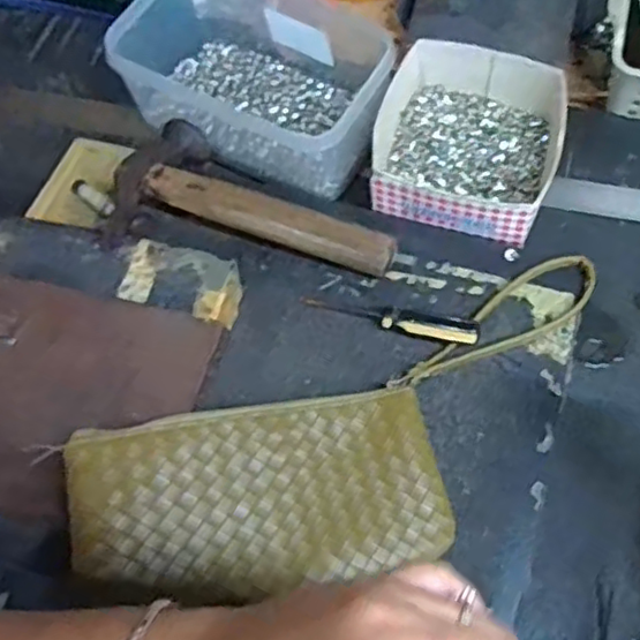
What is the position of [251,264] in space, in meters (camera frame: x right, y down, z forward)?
(-0.044, -0.039, 0.536)

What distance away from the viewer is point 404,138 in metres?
0.58

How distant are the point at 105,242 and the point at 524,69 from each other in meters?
0.34

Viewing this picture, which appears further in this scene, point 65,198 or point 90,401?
point 65,198

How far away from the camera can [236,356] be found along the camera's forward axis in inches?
19.92

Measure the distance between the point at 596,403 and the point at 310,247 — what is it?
0.23 metres

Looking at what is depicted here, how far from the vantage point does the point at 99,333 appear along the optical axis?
17.94 inches

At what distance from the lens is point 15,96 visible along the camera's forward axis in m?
0.65

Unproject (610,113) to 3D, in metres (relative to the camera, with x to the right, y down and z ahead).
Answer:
(0.254, -0.178, 0.596)

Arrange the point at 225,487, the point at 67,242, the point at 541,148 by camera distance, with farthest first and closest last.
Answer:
the point at 541,148, the point at 67,242, the point at 225,487

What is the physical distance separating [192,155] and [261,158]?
5.2cm

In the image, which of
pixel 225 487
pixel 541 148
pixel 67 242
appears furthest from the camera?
pixel 541 148

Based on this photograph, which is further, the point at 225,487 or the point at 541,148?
the point at 541,148

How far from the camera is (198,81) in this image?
63.8 centimetres

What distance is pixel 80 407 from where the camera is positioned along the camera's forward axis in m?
0.43

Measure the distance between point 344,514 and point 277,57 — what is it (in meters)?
0.41

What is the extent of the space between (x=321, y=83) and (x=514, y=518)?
39.6cm

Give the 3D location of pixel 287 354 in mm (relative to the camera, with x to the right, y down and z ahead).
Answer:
(-18, 25, 504)

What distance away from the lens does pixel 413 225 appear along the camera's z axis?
21.28 inches

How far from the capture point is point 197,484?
1.340 ft

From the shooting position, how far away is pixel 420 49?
56.7cm

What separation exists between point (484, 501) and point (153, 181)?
12.32 inches

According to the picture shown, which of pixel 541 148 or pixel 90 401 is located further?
pixel 541 148
